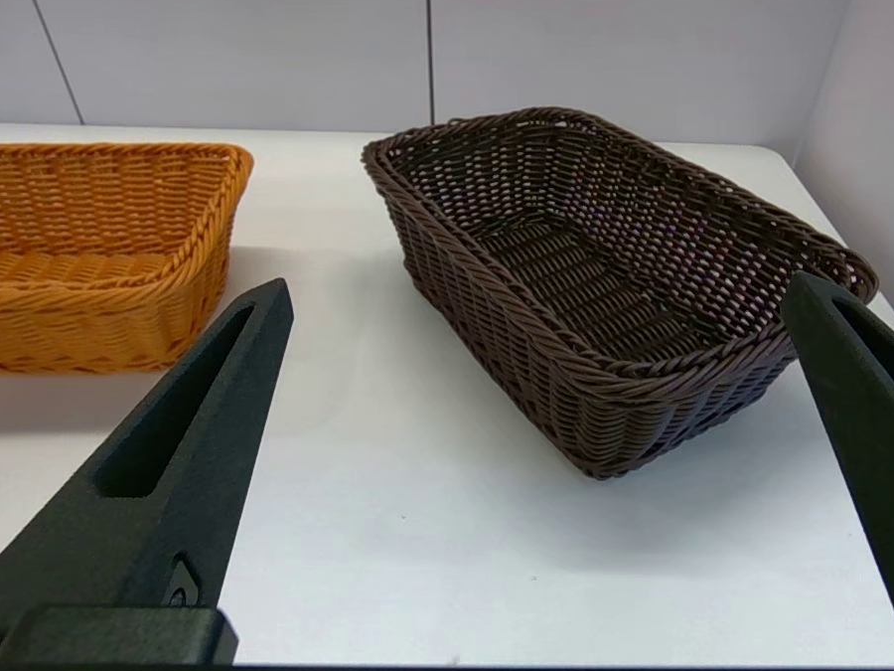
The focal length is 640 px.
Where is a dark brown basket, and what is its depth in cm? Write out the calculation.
Pixel: (615, 279)
Edges: (470, 353), (689, 162)
Size in pixels = √((689 - 470)² + (353 - 162)²) = 291 px
Real size ≈ 19.1 cm
Distance = focal length × real size / size in pixels = 640 × 19.1 / 291 = 42.0 cm
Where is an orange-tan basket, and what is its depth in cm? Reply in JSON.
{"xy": [30, 251], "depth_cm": 49.4}
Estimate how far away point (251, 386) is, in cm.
10.1
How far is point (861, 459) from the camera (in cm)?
9.6
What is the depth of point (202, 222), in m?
0.39
